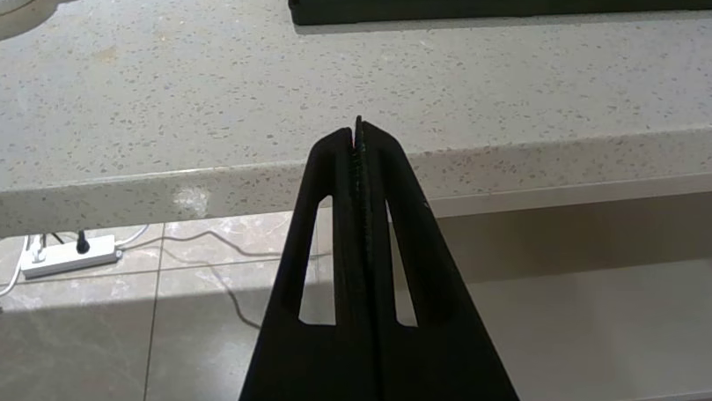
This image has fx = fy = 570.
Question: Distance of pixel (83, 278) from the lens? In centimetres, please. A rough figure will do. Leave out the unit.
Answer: 126

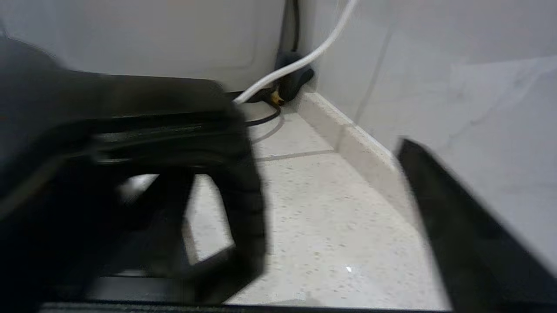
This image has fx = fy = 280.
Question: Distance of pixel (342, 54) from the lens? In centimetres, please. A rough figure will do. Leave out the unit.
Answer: 37

